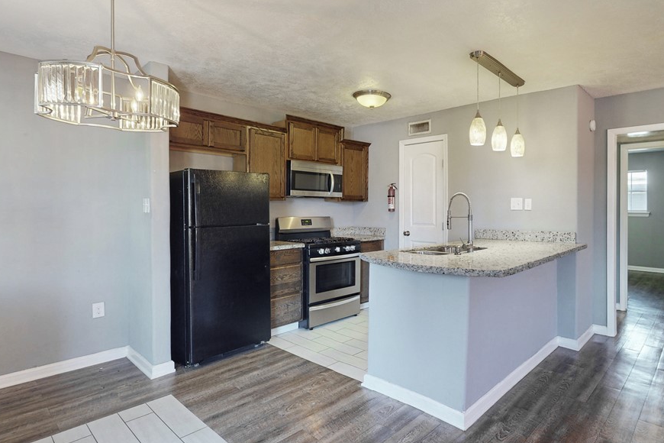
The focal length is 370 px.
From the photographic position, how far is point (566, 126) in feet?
10.7

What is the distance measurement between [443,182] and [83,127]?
3.51 meters

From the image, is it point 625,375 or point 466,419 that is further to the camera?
point 625,375

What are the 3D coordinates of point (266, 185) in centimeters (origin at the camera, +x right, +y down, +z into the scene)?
(-60, -34, 351)

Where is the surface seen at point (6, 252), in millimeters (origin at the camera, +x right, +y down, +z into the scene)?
(-2307, 218, 2815)

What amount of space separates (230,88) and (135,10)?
1464 mm

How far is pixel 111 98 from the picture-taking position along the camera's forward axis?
166 cm

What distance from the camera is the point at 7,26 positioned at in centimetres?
238

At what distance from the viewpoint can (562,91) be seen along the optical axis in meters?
3.28

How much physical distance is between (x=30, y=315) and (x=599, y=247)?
4.98 meters

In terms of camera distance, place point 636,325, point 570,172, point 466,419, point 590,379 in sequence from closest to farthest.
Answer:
point 466,419
point 590,379
point 570,172
point 636,325

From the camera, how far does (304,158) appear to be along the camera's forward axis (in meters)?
4.41

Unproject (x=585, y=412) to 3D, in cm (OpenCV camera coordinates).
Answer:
(160, 120, 227)

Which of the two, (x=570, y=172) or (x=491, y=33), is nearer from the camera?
(x=491, y=33)

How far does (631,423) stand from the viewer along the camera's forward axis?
2139 millimetres

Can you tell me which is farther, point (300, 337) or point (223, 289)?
point (300, 337)

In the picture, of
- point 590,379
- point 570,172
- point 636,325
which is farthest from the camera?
point 636,325

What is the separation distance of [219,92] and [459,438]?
3509 mm

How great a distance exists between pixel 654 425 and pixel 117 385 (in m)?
3.53

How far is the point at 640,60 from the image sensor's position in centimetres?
264

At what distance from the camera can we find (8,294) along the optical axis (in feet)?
9.28

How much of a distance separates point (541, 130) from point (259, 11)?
2.75 metres

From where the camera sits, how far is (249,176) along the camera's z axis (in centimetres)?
338
